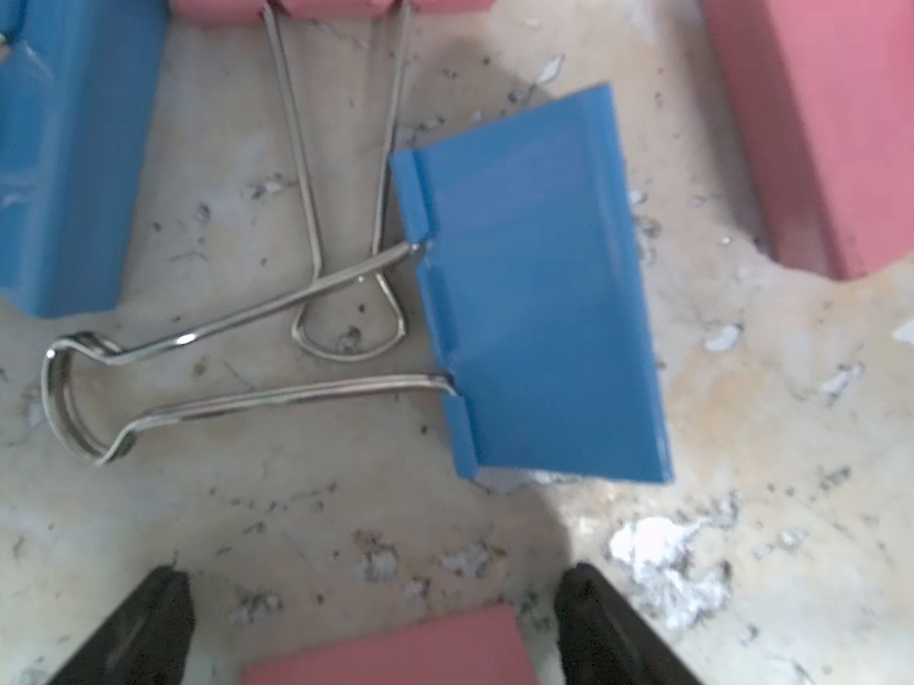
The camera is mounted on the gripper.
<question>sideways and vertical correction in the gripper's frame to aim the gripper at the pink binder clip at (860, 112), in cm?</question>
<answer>6.8 centimetres right, then 7.5 centimetres up.</answer>
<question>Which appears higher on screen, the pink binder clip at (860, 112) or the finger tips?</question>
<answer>The pink binder clip at (860, 112).</answer>
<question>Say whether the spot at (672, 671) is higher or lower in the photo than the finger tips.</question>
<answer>Lower.</answer>
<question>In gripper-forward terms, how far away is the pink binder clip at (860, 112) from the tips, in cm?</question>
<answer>1.5 centimetres.</answer>
